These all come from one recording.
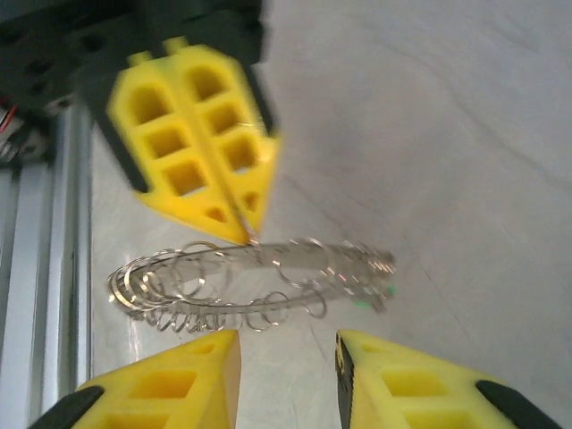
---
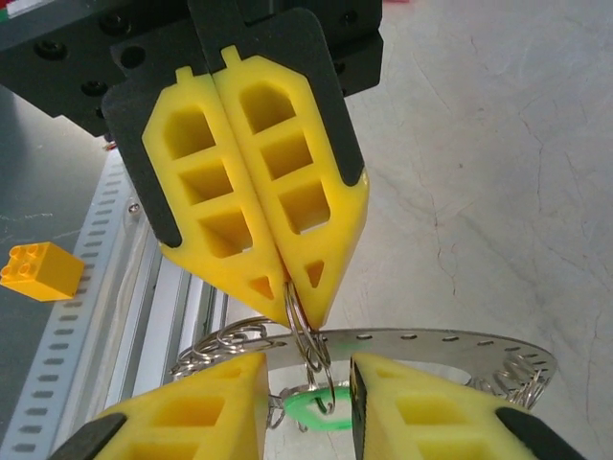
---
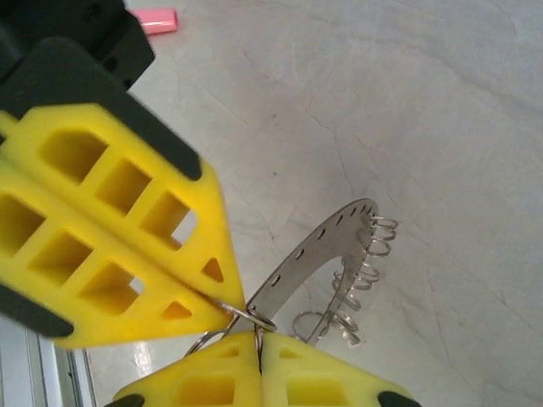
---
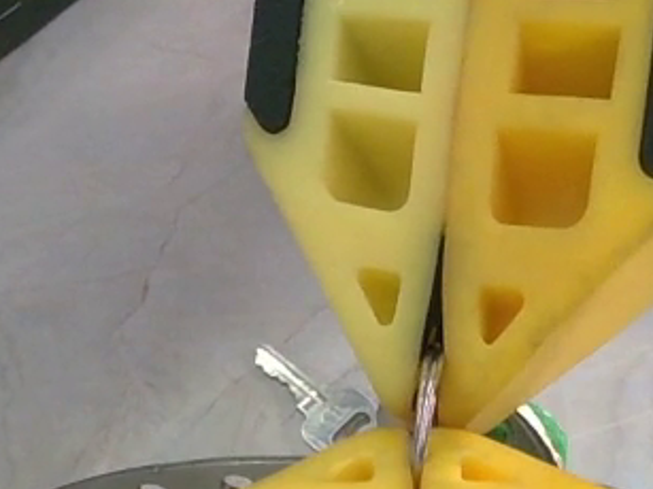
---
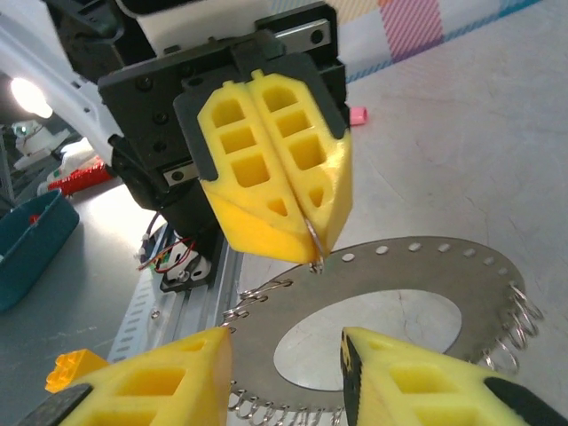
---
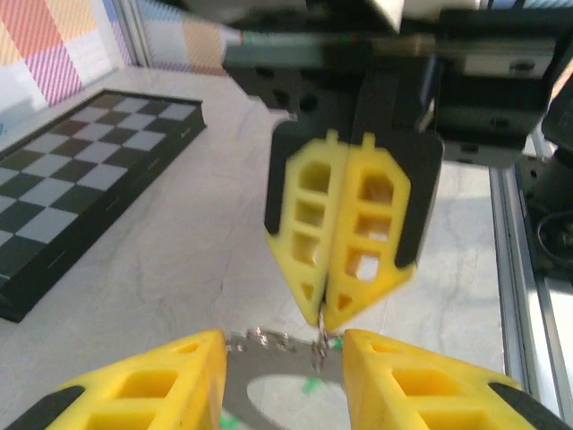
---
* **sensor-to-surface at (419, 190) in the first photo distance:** 30.0cm
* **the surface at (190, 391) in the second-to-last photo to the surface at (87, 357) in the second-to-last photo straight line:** 32.0cm
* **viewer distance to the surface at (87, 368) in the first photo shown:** 24.3cm
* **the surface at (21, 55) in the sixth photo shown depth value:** 57.4cm
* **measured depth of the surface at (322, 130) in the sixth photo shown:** 10.7cm
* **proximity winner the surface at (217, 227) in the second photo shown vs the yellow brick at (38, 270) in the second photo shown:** the surface at (217, 227) in the second photo shown
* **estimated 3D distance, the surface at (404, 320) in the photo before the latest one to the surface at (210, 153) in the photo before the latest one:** 20.5cm
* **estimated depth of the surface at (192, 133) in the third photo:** 33.4cm
